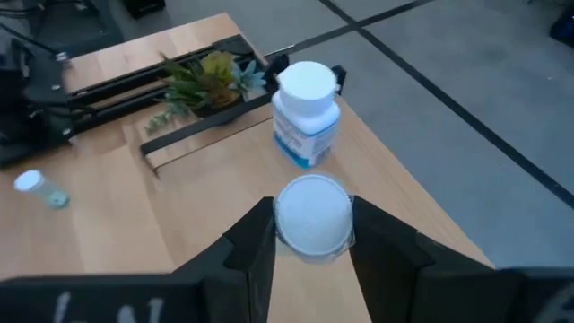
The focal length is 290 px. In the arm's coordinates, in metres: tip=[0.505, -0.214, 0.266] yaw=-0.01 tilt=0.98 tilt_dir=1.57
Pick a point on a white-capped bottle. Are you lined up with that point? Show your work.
White-capped bottle: pixel (312, 215)
Where the gripper would land, going straight down: (314, 208)
Gap right in the picture ≈ -0.003 m
Gap up in the picture ≈ -0.010 m
Picture right, in the arm's axes = (cos(yaw), sin(yaw)) = (cos(-0.01), sin(-0.01)) = (1.000, -0.010)
Picture up, in the arm's axes = (-sin(yaw), cos(yaw)) = (0.010, 1.000)
Move = gap right * picture right + gap up * picture up = -0.003 * (1.000, -0.010) + (-0.010) * (0.010, 1.000) = (-0.003, -0.010) m
Target = tip + move = (0.505, -0.214) + (-0.003, -0.010) = (0.502, -0.224) m
Length of the move = sqrt((-0.003)^2 + (-0.010)^2) = 0.010 m
Lined up (within 0.02 m)? 0.010 < 0.02, so yes
